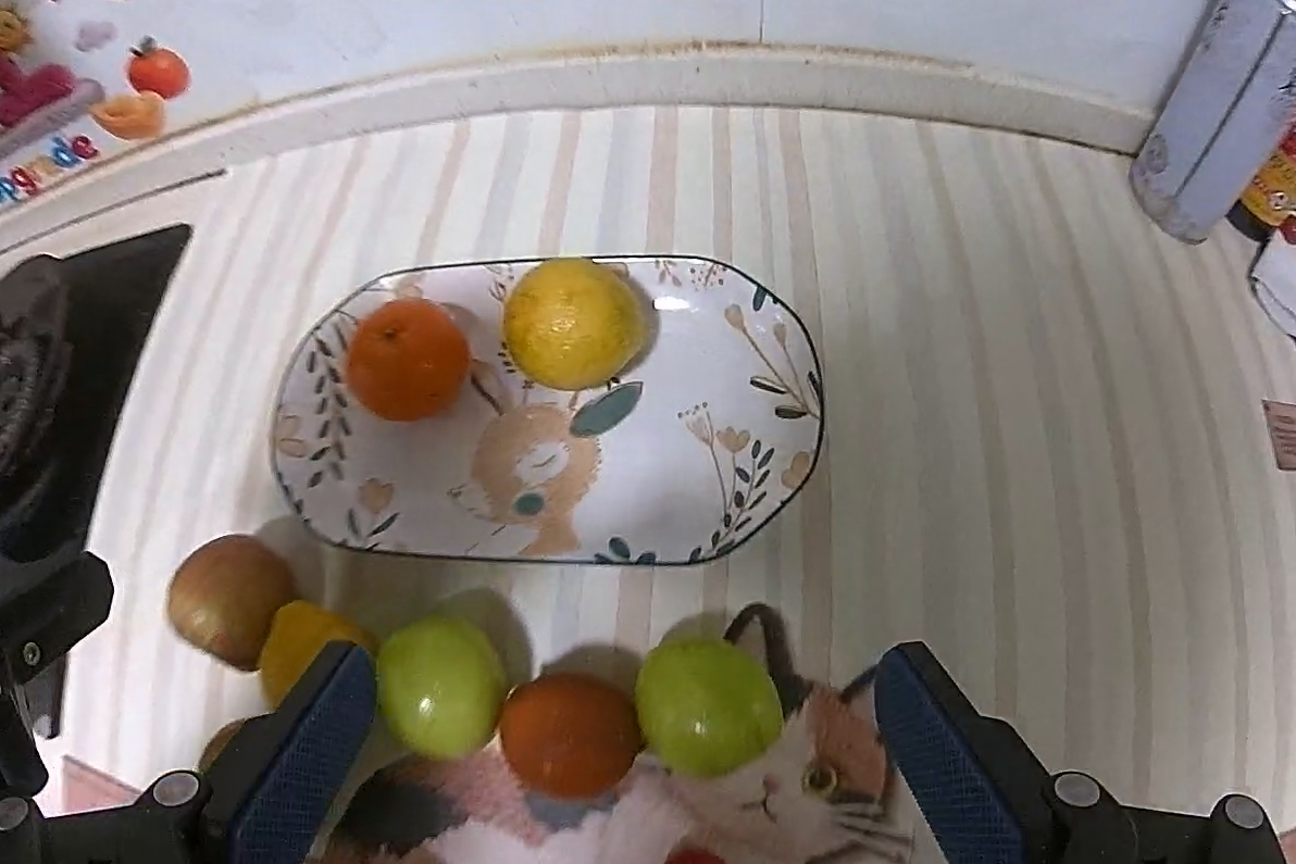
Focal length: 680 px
[request] Which side of the red-yellow apple would you tap to send it toward the middle of the picture, right or left?
[A] left [B] right
[reply] A
[request] If a finger tracing straight across the picture must touch the yellow lemon before the red-yellow apple, does it start from the right or left?
[A] right [B] left
[reply] A
[request] Rejecting the object shown lower in the frame, which of the yellow lemon or the red-yellow apple would be chosen?
[A] the red-yellow apple [B] the yellow lemon
[reply] B
